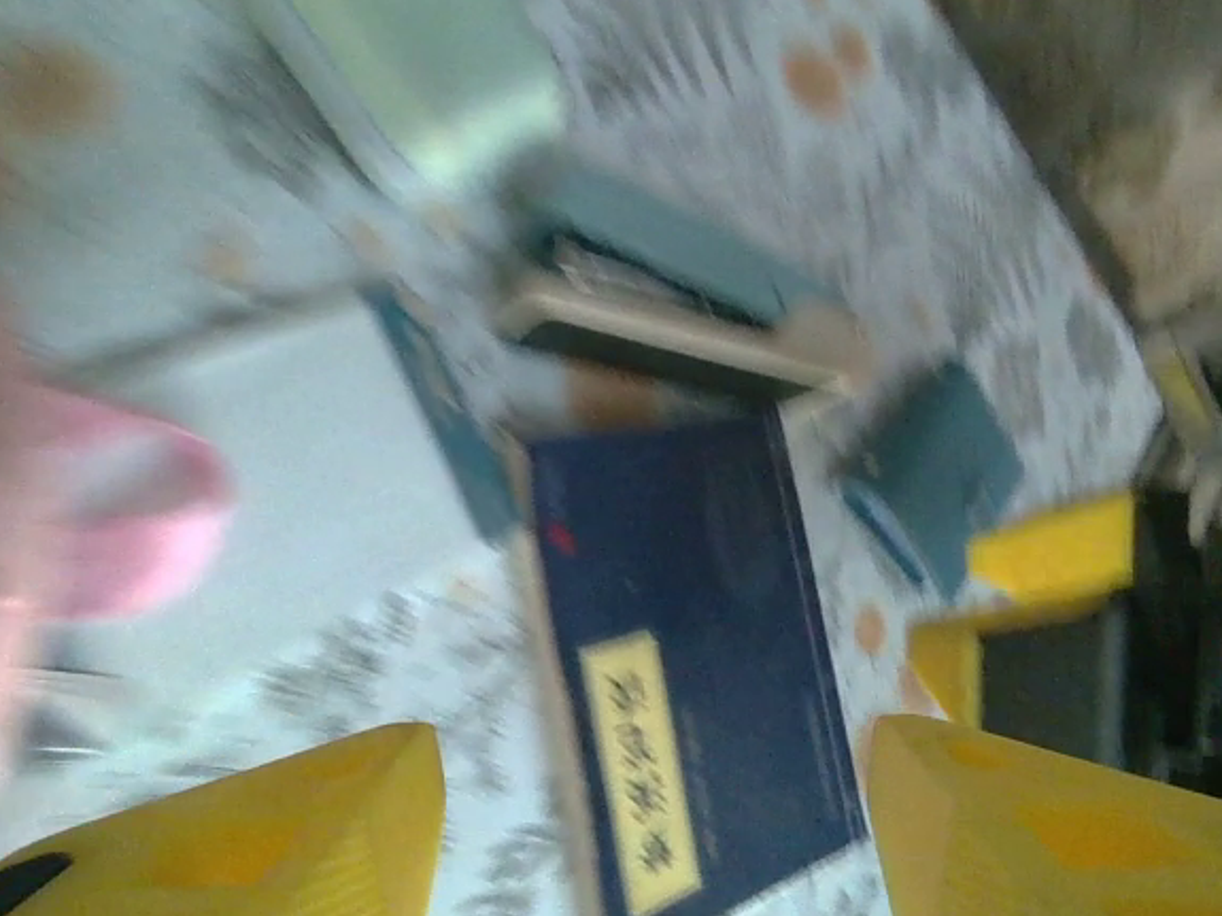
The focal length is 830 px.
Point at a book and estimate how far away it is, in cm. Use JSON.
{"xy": [706, 772], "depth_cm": 30.6}
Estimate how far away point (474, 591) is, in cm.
28.4
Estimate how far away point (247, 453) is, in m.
0.244
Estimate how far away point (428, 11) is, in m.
0.261
